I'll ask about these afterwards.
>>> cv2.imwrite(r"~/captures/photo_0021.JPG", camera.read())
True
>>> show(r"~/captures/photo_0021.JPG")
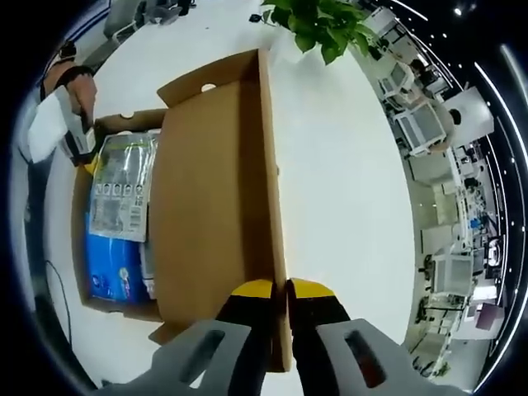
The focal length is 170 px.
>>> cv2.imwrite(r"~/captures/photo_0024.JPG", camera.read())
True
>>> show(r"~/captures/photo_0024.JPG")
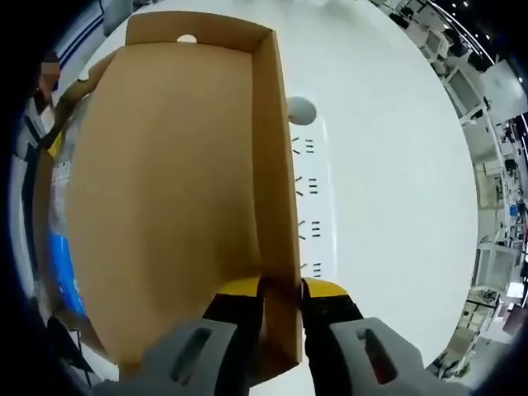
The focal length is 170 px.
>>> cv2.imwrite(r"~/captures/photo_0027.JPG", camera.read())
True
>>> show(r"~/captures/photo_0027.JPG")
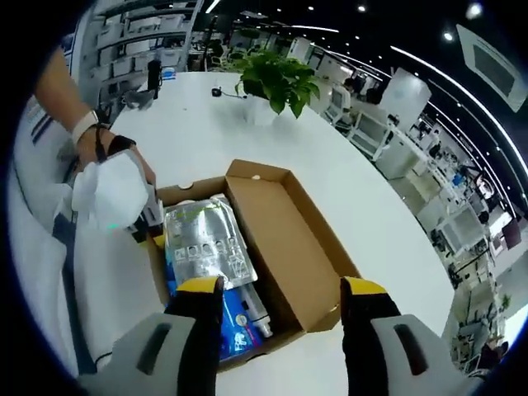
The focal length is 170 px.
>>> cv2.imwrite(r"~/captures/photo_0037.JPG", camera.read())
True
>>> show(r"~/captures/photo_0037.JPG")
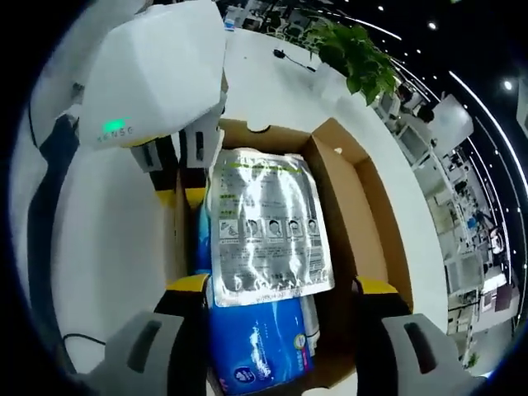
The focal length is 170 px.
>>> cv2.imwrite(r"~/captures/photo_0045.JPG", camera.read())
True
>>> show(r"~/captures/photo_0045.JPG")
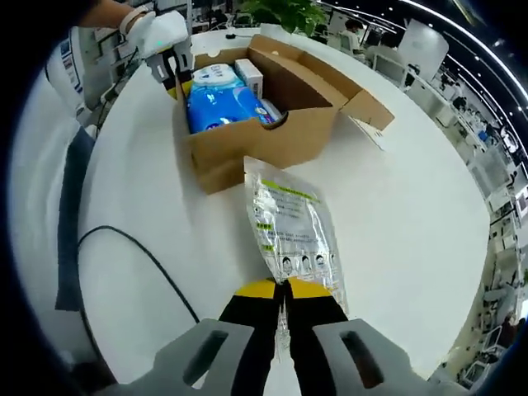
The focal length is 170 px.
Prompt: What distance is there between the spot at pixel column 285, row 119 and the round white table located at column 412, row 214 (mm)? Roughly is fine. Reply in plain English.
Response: I get 248 mm.

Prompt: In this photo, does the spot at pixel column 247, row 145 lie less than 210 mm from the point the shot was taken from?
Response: yes

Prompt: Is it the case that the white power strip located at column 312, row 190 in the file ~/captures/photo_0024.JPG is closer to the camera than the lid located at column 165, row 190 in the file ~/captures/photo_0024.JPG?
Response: no

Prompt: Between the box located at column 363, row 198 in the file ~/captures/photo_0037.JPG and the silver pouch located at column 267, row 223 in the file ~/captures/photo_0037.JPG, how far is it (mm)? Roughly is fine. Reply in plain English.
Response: ~203 mm

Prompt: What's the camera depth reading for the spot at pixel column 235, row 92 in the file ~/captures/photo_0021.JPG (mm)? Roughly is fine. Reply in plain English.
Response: Estimated at 173 mm.

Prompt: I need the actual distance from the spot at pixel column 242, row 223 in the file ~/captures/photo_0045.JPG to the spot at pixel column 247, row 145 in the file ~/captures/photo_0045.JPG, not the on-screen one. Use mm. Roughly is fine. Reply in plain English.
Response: Somewhere around 82 mm.

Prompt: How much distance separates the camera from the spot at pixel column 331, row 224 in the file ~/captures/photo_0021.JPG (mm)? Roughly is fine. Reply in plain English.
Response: 367 mm, roughly.

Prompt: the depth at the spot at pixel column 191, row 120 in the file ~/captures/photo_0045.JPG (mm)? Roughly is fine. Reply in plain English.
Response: Its depth is about 177 mm.

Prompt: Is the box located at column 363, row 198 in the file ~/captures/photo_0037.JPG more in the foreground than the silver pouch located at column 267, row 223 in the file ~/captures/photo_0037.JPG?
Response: no

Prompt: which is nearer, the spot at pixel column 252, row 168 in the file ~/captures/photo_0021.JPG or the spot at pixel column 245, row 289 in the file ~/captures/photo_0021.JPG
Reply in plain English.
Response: It's the spot at pixel column 245, row 289 in the file ~/captures/photo_0021.JPG.

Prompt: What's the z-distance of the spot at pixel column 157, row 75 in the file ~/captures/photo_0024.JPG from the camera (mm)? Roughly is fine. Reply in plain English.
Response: 111 mm from the camera.

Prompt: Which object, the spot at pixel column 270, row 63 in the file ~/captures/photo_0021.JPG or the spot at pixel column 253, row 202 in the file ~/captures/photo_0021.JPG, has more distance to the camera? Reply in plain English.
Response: The spot at pixel column 270, row 63 in the file ~/captures/photo_0021.JPG, by depth.

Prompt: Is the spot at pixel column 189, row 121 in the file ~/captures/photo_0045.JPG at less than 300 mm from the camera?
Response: yes

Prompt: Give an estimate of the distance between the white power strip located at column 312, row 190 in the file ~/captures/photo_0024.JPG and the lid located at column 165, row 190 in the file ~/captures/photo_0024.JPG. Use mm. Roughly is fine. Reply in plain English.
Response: Looks like 132 mm.

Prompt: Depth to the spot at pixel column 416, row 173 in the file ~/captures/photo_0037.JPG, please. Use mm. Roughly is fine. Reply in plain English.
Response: Maybe 2078 mm.

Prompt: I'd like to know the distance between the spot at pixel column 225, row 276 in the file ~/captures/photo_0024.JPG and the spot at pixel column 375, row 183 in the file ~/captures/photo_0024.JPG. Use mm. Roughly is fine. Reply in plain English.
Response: 185 mm or so.

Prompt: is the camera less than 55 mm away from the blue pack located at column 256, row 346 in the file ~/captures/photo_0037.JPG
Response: no

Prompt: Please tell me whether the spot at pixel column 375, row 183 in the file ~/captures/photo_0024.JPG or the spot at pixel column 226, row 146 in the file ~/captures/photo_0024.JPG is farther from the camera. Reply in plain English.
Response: My answer is the spot at pixel column 375, row 183 in the file ~/captures/photo_0024.JPG.

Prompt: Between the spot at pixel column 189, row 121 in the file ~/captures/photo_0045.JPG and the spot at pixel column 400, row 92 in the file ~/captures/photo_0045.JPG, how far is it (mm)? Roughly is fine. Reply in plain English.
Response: 905 mm

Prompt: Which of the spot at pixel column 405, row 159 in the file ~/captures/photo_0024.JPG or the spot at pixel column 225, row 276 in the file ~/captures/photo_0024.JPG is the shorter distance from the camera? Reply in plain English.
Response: The spot at pixel column 225, row 276 in the file ~/captures/photo_0024.JPG is closer to the camera.

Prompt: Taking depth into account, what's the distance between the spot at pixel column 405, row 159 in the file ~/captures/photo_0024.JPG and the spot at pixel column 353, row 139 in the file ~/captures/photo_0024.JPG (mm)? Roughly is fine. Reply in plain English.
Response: I'd say 98 mm.

